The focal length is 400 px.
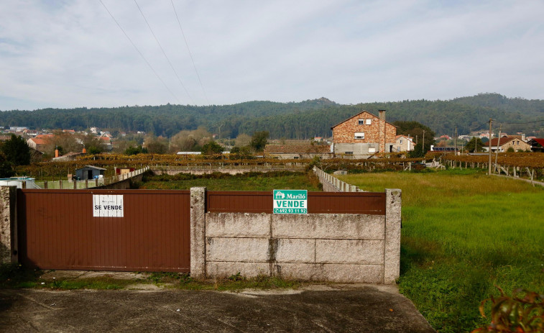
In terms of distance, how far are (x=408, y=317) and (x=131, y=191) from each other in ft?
22.4

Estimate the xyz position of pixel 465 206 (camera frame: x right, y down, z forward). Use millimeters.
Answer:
(9607, 1964, 19875)

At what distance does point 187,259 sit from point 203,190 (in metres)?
1.83

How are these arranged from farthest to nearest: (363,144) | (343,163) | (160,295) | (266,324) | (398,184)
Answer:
(363,144) > (343,163) > (398,184) > (160,295) > (266,324)

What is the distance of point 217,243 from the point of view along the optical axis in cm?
952

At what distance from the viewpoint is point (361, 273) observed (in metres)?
9.44

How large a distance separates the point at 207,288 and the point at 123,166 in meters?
63.3

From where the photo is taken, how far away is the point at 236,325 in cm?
700

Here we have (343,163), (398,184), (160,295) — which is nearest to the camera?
(160,295)

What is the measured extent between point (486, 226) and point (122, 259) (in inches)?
480

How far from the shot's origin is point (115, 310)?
7.64m

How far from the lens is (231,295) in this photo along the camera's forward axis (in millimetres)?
8547

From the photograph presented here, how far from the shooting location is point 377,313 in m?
7.61

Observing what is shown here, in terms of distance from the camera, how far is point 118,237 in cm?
996

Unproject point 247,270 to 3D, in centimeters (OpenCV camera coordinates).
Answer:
(-58, 245, 948)

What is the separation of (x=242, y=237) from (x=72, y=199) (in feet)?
14.6

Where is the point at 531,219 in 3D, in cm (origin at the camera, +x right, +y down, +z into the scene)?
(1015, 208, 1565)

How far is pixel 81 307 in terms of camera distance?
306 inches

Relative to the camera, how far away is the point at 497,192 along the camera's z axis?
25906 millimetres

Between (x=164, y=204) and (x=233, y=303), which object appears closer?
(x=233, y=303)

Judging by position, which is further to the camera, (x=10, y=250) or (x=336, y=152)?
(x=336, y=152)

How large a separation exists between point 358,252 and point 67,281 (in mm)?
6791
